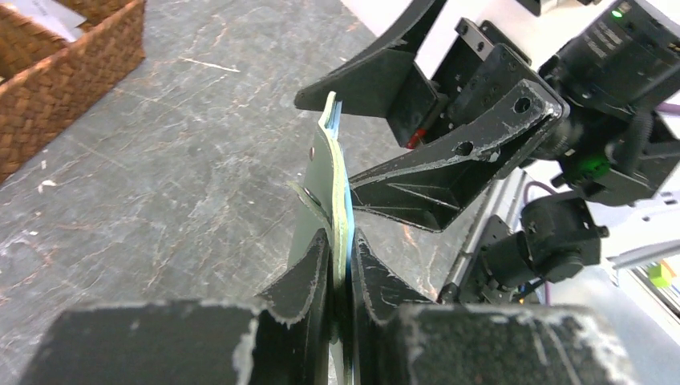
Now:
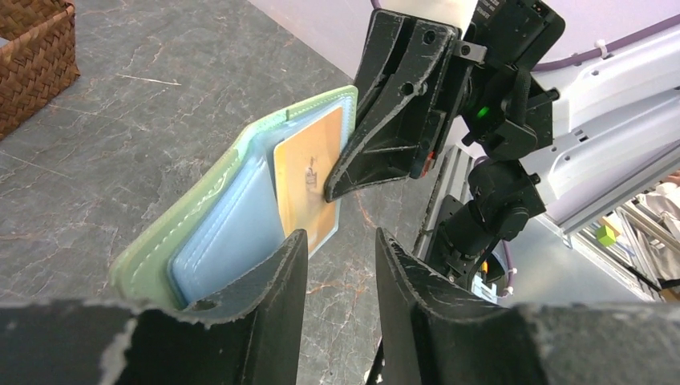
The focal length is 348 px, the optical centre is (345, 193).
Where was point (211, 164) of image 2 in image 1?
[260, 163]
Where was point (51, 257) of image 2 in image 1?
[105, 250]
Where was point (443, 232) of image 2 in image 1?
[484, 258]
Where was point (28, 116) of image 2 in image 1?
[95, 101]
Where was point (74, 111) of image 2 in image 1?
[136, 97]
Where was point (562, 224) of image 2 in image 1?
[614, 258]
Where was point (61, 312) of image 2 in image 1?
on the gripper
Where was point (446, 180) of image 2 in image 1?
[495, 197]
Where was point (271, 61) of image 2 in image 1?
[331, 48]
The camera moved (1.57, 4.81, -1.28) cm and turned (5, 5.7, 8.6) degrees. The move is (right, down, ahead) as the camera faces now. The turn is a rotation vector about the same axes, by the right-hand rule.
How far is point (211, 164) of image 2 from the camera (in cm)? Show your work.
Same point in image 1: (260, 163)
Lens distortion: small
Without the rotation = (260, 163) rotated by (-5, -5.7, -8.6) degrees = (221, 209)
Parallax in y = 209 - 164 = 45 px
Pixels from centre = 209 - 193 = 16 px
Depth = (focal length · move down - pixels from centre · move ahead) / parallax = (348 · 4.81 - 16 · (-1.28)) / 45 = (1673.88 - (-20.48)) / 45 = 1694.36 / 45 = 37.7 cm
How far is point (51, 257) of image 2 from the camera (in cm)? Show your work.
Same point in image 1: (105, 250)
Lens distortion: small
Without the rotation = (105, 250) rotated by (-5, -5.7, -8.6) degrees = (58, 330)
Parallax in y = 330 - 257 = 73 px
Pixels from centre = 330 - 193 = 137 px
Depth = (focal length · move down - pixels from centre · move ahead) / parallax = (348 · 4.81 - 137 · (-1.28)) / 73 = (1673.88 - (-175.36)) / 73 = 1849.24 / 73 = 25.3 cm
